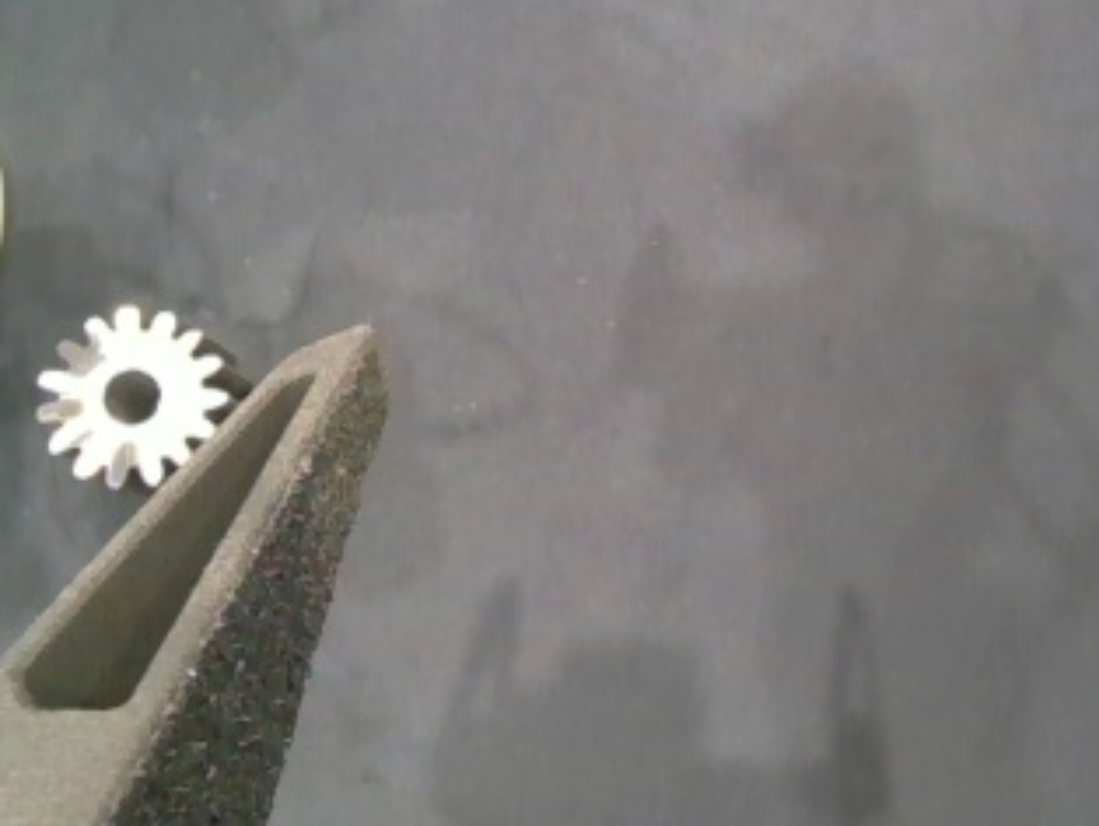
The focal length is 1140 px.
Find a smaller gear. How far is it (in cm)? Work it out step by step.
Pixel: (145, 390)
Endpoints: (74, 470), (180, 334)
Apparent size = √((180 − 74)² + (470 − 334)²) = 172 px
Real size ≈ 4.6 cm
Depth = focal length × real size ÷ apparent size = 1140 × 4.6 ÷ 172 = 30.5 cm
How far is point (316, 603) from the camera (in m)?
0.107
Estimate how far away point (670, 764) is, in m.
0.339
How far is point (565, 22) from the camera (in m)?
0.375
